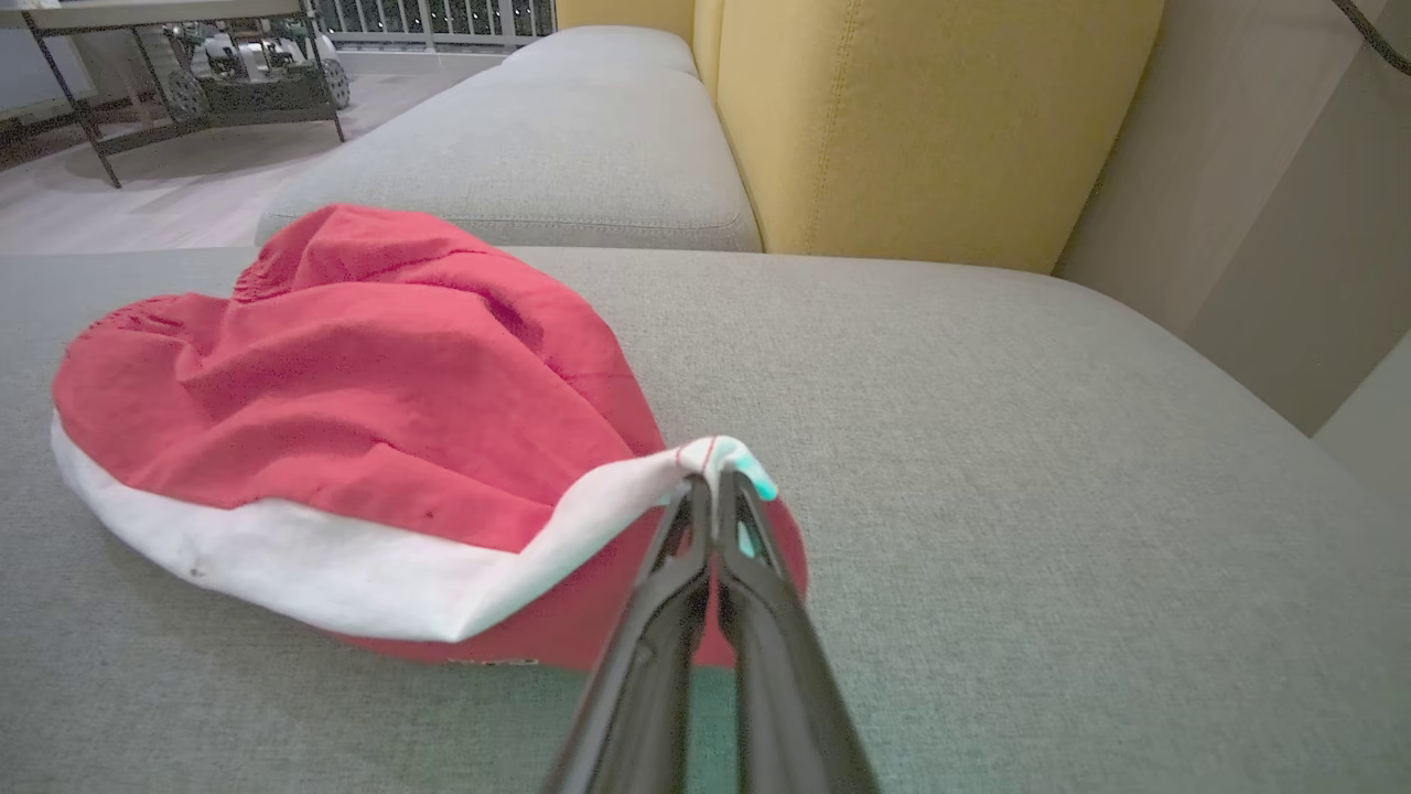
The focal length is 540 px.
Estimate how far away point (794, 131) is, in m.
0.546
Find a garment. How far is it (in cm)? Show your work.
Location: (335, 431)
Opposite edges: (312, 624), (506, 255)
Span in the image = √((506 − 312)² + (624 − 255)²) = 417 px
Real span ≈ 12.9 cm
Depth = focal length × real span ÷ span in the image = 540 × 12.9 ÷ 417 = 16.7 cm
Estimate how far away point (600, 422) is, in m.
0.153
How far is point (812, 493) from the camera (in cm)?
21.7
